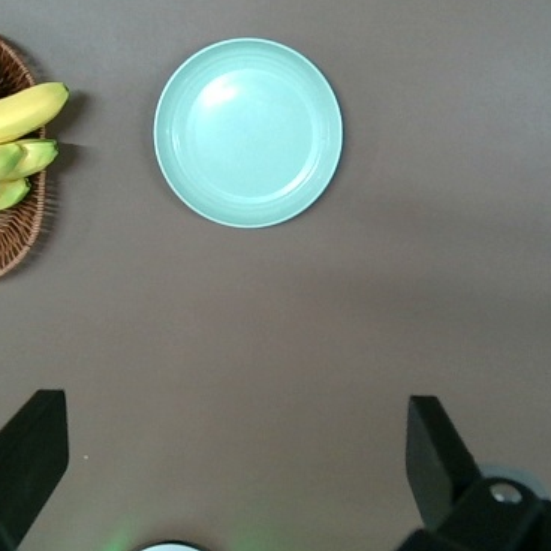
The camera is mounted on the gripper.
1. How wide is the plate at (247, 126), so I know how far to open the claw (centimetres)?
Around 19.9 centimeters, I'd say.
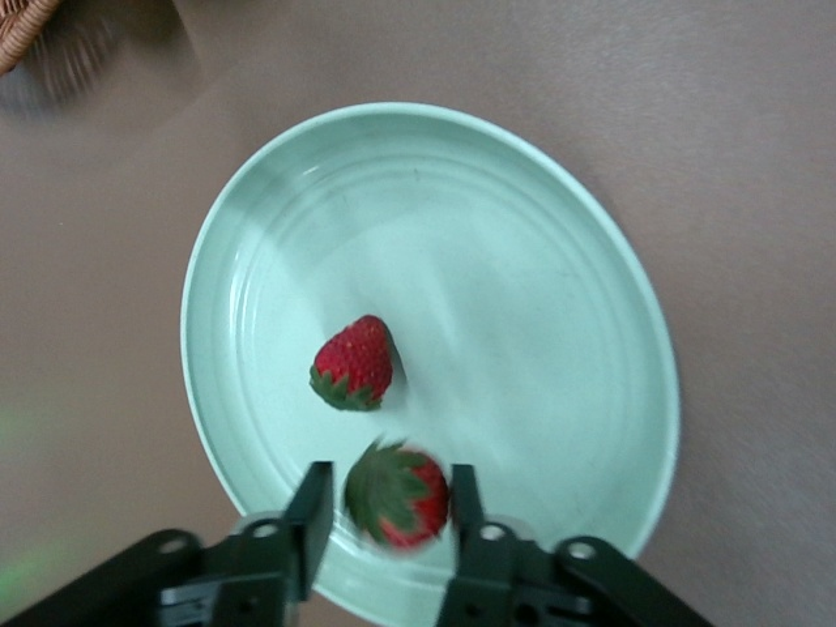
2. How wide is the red strawberry at (353, 366), so I know how far to open the claw (centimetres)?
Around 3.0 centimeters, I'd say.
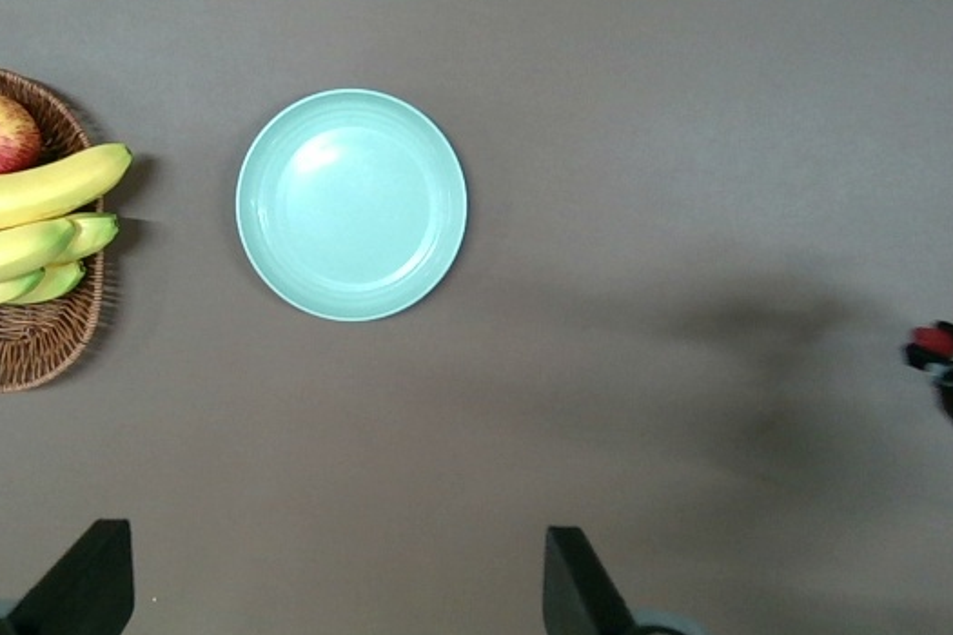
3. How wide is the pale mint-green plate at (351, 187), so I know how far to open the claw (centimetres)?
Around 19.9 centimeters, I'd say.
